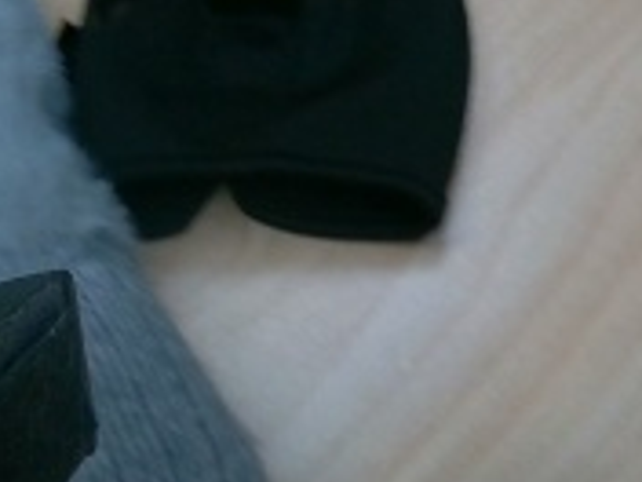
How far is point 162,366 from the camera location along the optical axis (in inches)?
5.75

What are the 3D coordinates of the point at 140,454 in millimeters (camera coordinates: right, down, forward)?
(-31, 37, 137)

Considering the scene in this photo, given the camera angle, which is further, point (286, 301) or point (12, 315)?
point (286, 301)

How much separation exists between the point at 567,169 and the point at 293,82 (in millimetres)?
65

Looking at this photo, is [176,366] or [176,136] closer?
[176,366]

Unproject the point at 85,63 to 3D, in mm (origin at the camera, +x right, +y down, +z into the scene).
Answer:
(-53, -40, 191)

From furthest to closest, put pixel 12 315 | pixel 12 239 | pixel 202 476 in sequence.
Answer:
pixel 12 239, pixel 202 476, pixel 12 315

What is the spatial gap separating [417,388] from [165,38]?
0.320 ft

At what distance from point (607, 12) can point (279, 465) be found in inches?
5.62

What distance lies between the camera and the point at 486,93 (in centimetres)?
19.5

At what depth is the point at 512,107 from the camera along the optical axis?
0.191m

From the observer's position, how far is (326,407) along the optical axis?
15.6cm

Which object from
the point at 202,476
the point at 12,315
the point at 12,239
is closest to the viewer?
the point at 12,315

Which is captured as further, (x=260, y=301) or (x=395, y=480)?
(x=260, y=301)

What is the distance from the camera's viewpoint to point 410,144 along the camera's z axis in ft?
0.551

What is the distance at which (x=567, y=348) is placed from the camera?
15.7cm

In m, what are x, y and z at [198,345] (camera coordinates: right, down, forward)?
(-0.025, 0.022, 0.165)

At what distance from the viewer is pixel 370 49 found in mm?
184

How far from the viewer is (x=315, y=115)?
0.565 ft

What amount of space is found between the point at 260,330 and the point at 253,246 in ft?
0.067

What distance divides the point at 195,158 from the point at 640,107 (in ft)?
0.347

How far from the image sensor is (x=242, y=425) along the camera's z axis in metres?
0.155
